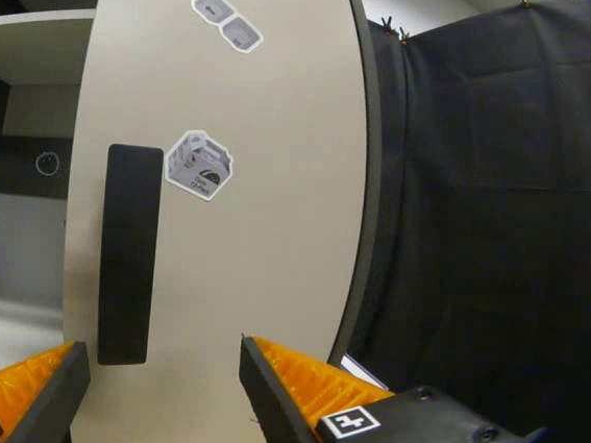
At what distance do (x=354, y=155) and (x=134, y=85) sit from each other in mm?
198

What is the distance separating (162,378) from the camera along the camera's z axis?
24.5 cm

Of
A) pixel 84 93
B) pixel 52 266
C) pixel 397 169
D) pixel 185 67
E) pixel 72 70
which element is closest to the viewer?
pixel 84 93

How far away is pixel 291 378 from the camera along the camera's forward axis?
115mm

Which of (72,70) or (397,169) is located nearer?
(72,70)

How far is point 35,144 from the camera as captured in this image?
0.402 meters

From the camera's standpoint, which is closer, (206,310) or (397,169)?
(206,310)

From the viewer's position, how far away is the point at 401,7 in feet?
3.831

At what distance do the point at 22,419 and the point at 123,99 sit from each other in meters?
0.232

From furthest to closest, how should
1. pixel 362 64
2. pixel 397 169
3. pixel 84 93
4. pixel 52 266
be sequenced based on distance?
pixel 397 169 → pixel 52 266 → pixel 362 64 → pixel 84 93

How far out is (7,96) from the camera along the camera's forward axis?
0.369m

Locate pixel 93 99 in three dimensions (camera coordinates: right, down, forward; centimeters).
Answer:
(-14.0, -10.2, 19.2)

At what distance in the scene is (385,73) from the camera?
3.580ft

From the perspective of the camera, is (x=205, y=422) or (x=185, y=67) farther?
(x=205, y=422)

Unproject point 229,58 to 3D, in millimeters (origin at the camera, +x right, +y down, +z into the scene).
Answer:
(-43, -147, 235)

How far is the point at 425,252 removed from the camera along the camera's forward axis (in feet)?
3.545

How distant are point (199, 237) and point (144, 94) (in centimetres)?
12.9

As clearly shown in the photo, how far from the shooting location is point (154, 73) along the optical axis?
210mm

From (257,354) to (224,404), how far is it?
19.9 centimetres

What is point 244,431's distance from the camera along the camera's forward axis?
29.3 cm

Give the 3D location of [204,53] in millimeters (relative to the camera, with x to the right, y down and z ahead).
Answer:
(-61, -150, 226)

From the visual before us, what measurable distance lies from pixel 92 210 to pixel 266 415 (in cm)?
19.2

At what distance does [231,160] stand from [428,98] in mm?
1078
